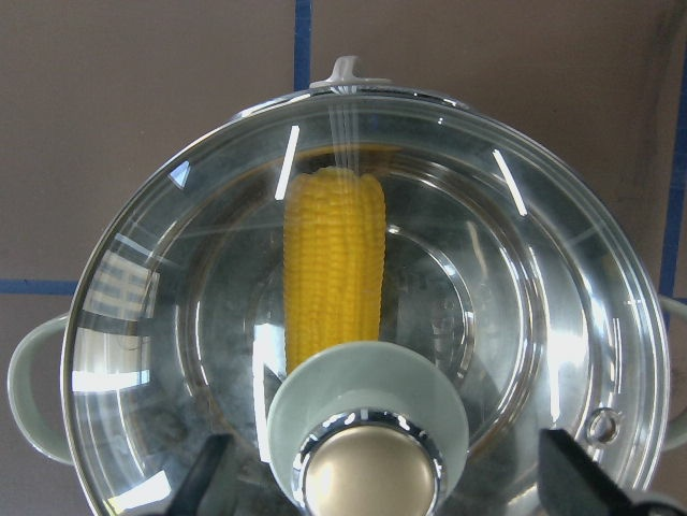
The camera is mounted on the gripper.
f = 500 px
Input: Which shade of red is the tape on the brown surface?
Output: The tape is blue, not red
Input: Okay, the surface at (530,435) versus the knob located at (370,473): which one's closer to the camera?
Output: The knob located at (370,473) is in front.
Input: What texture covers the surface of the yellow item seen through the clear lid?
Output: Rows of small bumpy kernels
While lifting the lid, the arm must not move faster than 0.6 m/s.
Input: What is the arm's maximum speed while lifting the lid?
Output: The arm's maximum speed while lifting the lid is 0.6 m/s.
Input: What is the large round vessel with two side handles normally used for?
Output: Cooking food
